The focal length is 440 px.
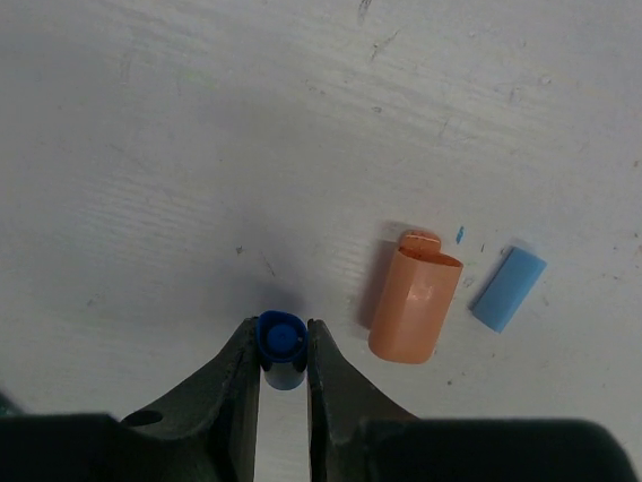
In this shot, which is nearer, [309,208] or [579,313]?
[309,208]

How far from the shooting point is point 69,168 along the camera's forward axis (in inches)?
5.31

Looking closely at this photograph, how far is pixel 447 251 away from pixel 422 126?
0.046 meters

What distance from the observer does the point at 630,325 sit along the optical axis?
0.180m

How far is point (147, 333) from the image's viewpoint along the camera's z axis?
6.14 inches

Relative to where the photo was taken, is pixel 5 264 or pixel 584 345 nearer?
pixel 5 264

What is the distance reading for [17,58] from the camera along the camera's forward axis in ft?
0.406

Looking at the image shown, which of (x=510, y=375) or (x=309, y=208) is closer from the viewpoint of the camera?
(x=309, y=208)

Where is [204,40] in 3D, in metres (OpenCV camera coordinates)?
(-0.034, -0.058, 0.128)

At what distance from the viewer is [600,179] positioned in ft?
0.516

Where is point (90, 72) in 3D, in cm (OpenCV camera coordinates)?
(-6.7, -4.9, 12.7)

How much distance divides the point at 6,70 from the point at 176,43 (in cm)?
4.9

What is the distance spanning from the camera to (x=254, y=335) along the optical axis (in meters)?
0.125

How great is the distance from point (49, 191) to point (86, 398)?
0.260 ft

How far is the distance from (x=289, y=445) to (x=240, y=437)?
0.360 ft

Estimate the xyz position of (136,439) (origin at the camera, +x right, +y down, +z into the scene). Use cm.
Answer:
(-1.7, 1.8, 3.9)

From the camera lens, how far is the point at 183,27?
0.415 feet

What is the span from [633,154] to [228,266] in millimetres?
147

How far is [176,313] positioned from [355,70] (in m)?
0.101

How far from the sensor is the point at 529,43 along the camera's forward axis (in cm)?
13.9

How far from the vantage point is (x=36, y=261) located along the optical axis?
14.3cm
